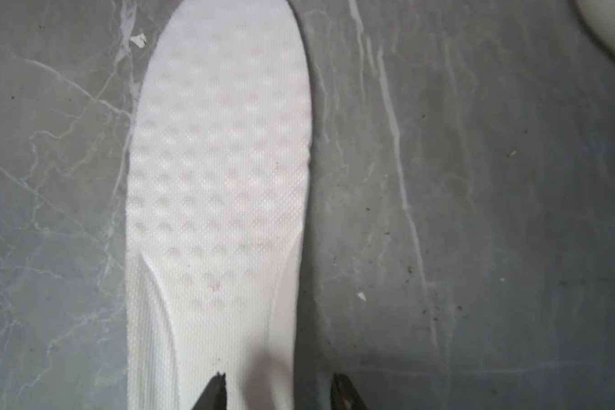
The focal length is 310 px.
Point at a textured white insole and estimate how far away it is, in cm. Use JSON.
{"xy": [220, 164], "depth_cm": 11.9}
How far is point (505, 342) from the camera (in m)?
0.103
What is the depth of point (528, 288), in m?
0.104
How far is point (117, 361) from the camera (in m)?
0.121
